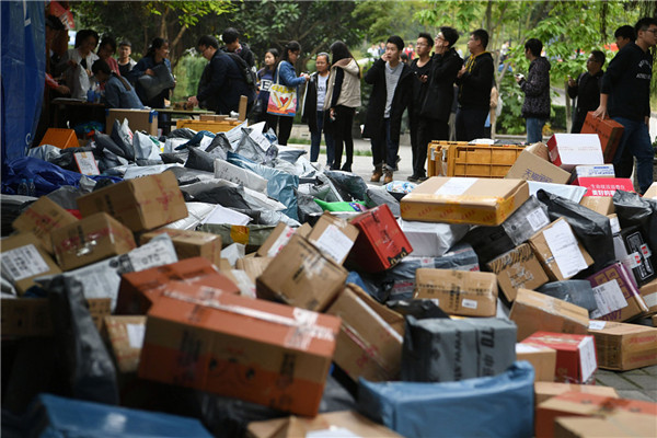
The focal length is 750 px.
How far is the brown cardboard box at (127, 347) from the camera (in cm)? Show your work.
Opposite edges: (124, 316), (124, 373)
Physical size ≈ 21.5 cm
Size in pixels = 373 - 316 = 57 px
Depth = focal length · physical size / size in pixels = 750 · 21.5 / 57 = 282.9 cm
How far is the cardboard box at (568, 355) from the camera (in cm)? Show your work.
Opposite edges: (522, 342), (595, 347)
Physical size ≈ 35.4 cm
Size in pixels = √((595 - 522)² + (347 - 342)²) = 73 px
Depth = focal length · physical size / size in pixels = 750 · 35.4 / 73 = 363.7 cm
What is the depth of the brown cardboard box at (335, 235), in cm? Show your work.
Opposite edges: (312, 226), (350, 251)
Physical size ≈ 24.1 cm
Size in pixels = √((350 - 312)² + (251 - 226)²) = 45 px
Depth = focal length · physical size / size in pixels = 750 · 24.1 / 45 = 401.7 cm
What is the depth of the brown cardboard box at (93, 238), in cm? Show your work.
Opposite edges: (55, 258), (132, 233)
Physical size ≈ 37.2 cm
Size in pixels = √((132 - 55)² + (258 - 233)²) = 81 px
Depth = focal length · physical size / size in pixels = 750 · 37.2 / 81 = 344.4 cm
